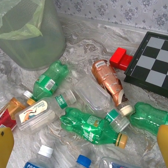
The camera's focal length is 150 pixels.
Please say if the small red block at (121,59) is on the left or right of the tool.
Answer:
Should be right.
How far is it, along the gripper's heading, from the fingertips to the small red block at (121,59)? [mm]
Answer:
Approximately 365mm.
